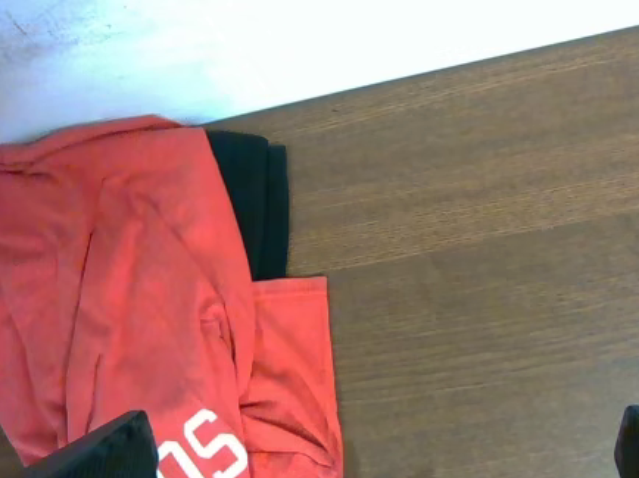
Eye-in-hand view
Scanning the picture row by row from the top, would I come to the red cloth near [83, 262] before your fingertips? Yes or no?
Yes
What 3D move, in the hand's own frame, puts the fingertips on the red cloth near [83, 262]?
Left: 23.9 centimetres, down: 8.8 centimetres, forward: 26.2 centimetres
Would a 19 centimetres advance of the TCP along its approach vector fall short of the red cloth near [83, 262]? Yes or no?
Yes
